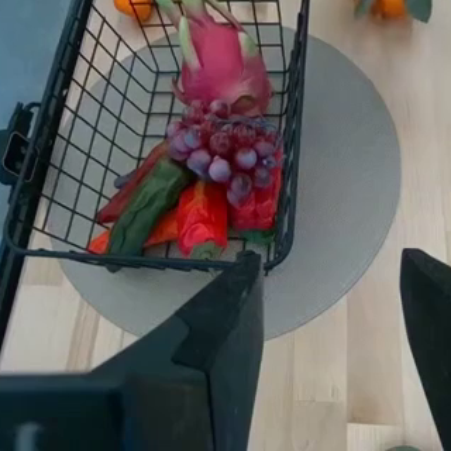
To approach the green vegetable @ (165,182) from its side facing away from the gripper, should you come in from the left or right, in the camera's view?
left
If the photo is rotated 90 degrees clockwise, which ends up farther right: the pink dragon fruit @ (224,71) or the green vegetable @ (165,182)?
the pink dragon fruit
